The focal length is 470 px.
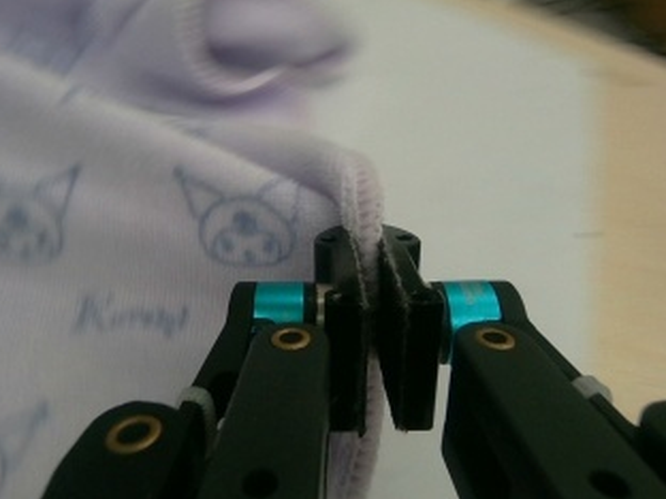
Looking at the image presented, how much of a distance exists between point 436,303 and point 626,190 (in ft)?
0.67

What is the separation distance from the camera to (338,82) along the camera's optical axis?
196 millimetres

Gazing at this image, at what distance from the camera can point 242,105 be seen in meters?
0.17

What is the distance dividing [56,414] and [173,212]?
0.183 feet

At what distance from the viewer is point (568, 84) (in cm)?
23.8

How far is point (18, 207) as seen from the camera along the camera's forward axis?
116mm

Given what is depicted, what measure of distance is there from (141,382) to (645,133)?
28.8 centimetres

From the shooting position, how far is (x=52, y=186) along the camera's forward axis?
122mm

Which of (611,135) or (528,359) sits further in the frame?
(611,135)

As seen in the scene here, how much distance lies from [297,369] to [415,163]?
0.14m

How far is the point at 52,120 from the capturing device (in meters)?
0.13

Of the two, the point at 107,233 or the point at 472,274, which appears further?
the point at 472,274

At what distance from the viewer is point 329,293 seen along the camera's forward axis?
0.08 metres

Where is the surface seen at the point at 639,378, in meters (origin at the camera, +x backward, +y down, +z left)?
(-0.171, 0.047, -0.111)

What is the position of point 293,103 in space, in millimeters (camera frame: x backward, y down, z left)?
(-177, -56, 15)

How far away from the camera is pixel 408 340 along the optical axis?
0.251ft

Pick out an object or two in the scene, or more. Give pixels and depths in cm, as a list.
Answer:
- garment (77, 259): 11.2 cm
